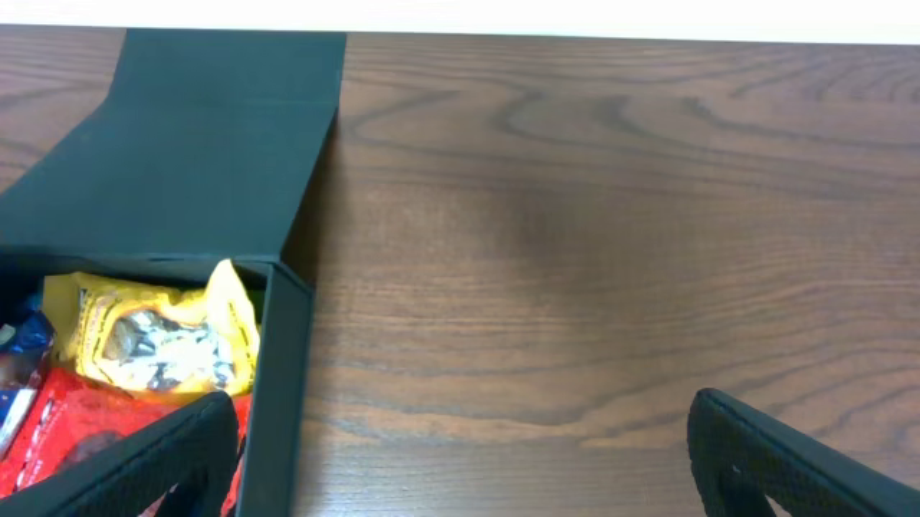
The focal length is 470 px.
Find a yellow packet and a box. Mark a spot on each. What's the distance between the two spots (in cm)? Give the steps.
Yellow packet: at (154, 339), depth ≈ 28.5 cm
Box: at (161, 194), depth ≈ 31.1 cm
Difference in the image plane ≈ 9.4 cm
Depth difference = 31.1 - 28.5 = 2.6 cm
Total distance = √(difference in the image plane² + depth difference²) = √(9.4² + 2.6²) = 9.8 cm
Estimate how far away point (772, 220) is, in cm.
37.4
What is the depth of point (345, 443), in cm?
32.0
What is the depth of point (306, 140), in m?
0.358
